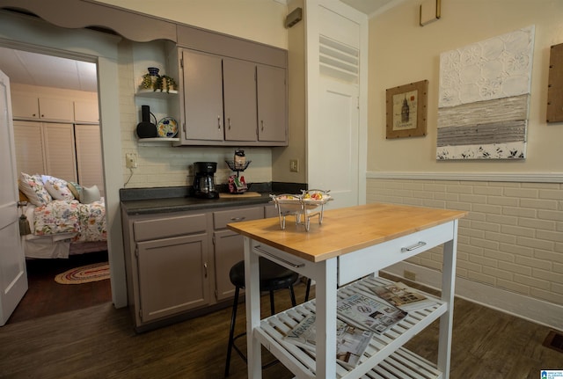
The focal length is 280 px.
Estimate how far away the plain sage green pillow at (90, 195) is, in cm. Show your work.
Opposite edges: (79, 194), (100, 194)
Actual size: about 29.9 cm
Size in the image = 100 - 79 = 21 px
Distance from the camera = focal length * actual size / size in the image = 280 * 29.9 / 21 = 398.7 cm
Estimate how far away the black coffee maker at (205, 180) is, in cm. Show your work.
Opposite edges: (206, 161), (206, 198)
Actual size: about 32.2 cm
Size in the image = 198 - 161 = 37 px
Distance from the camera = focal length * actual size / size in the image = 280 * 32.2 / 37 = 243.7 cm
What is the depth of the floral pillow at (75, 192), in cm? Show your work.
Opposite edges: (68, 182), (81, 202)
Actual size: about 33.9 cm
Size in the image = sqrt((81 - 68)^2 + (202 - 182)^2) = 24 px
Distance from the camera = focal length * actual size / size in the image = 280 * 33.9 / 24 = 395.5 cm
